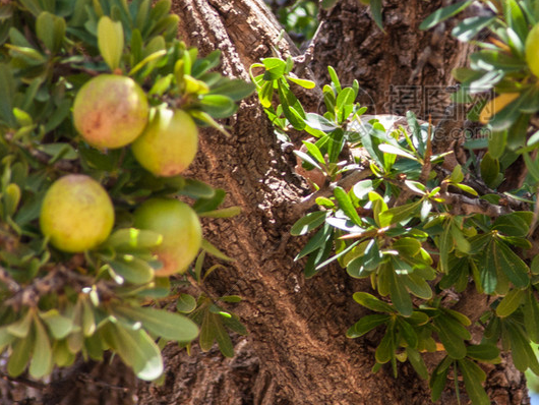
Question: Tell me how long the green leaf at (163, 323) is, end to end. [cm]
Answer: 3.6 cm

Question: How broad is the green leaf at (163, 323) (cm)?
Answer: 1.2 cm

